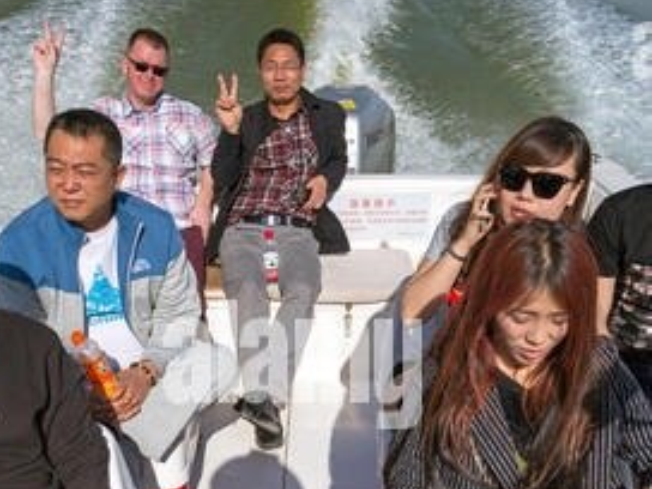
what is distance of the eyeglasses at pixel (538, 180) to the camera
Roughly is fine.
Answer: Around 2.6 m.
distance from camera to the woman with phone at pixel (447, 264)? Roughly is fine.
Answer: Around 2.7 m.
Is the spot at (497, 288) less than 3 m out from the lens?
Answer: Yes.
